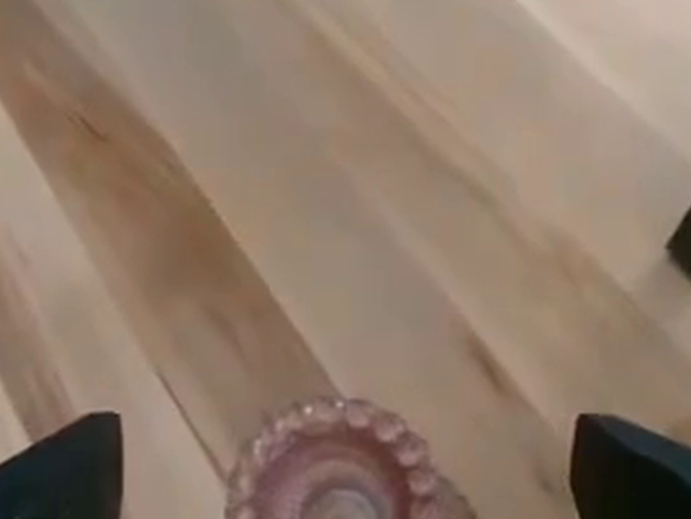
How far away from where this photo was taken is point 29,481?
0.258 ft

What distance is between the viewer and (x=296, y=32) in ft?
1.041

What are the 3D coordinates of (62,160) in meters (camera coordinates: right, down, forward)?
(-0.104, -0.036, 0.299)

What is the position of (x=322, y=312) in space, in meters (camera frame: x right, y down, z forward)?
(-0.008, 0.017, 0.261)

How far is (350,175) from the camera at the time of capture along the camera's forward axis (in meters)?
0.285

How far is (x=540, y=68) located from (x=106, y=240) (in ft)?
0.532

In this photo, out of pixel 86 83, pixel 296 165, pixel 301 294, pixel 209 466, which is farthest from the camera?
pixel 86 83

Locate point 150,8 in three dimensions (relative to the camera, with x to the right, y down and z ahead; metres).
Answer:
(-0.078, -0.099, 0.331)

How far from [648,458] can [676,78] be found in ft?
0.760

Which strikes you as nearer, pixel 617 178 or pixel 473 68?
pixel 617 178

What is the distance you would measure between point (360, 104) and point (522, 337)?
0.337ft

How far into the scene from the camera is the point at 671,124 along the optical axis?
28.3 cm

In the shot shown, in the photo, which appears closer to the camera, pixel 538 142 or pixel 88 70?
pixel 538 142

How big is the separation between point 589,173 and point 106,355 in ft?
0.546

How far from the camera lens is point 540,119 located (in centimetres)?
28.9

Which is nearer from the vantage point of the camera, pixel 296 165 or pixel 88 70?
pixel 296 165

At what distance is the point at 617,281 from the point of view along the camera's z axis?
10.17 inches

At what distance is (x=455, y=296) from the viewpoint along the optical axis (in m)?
0.260

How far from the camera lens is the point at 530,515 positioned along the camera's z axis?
22.7 cm

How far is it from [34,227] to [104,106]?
2.15 inches

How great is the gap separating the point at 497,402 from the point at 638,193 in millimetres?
84

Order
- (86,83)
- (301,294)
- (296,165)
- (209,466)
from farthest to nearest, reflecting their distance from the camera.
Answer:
(86,83) → (296,165) → (301,294) → (209,466)

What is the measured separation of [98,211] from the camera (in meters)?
0.286
